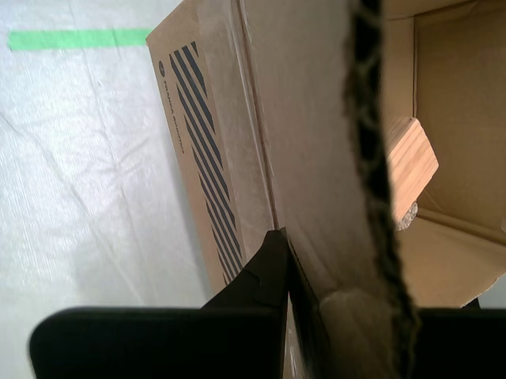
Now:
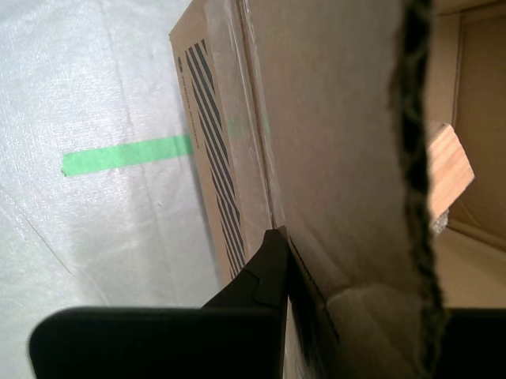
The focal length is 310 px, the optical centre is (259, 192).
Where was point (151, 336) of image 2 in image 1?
on the gripper
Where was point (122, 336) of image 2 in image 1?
on the gripper
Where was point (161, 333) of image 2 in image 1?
on the gripper
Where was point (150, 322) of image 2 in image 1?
on the gripper
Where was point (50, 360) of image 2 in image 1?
on the gripper
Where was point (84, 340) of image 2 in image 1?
on the gripper
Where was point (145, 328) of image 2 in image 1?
on the gripper
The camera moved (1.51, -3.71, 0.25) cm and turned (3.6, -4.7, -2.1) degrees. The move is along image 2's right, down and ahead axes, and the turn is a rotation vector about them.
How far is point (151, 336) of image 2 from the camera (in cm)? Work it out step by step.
Match in image 1: it moves with the camera, so can't triangulate
Depth by eye ≈ 3.3 cm
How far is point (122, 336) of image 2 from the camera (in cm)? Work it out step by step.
Match in image 1: it moves with the camera, so can't triangulate
Depth by eye ≈ 3.3 cm
